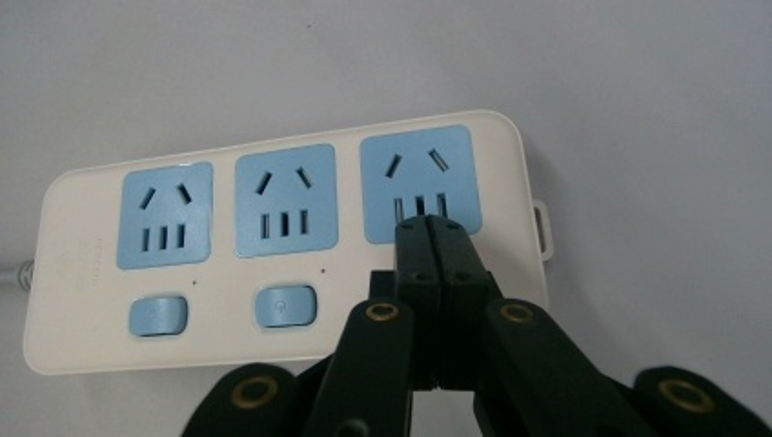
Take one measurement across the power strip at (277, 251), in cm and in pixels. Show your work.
Actual size ≈ 16.4 cm
Opposite edges: (34, 288), (532, 213)
Size in pixels = sqrt((532 - 34)^2 + (288 - 213)^2) = 504 px
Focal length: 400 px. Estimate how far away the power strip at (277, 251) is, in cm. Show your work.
Depth = focal length * actual size / size in pixels = 400 * 16.4 / 504 = 13.0 cm
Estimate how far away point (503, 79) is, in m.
0.152
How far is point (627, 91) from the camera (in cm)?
14.2
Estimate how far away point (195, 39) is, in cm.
18.4
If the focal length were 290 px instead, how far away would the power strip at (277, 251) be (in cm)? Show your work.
Depth = focal length * actual size / size in pixels = 290 * 16.4 / 504 = 9.4 cm
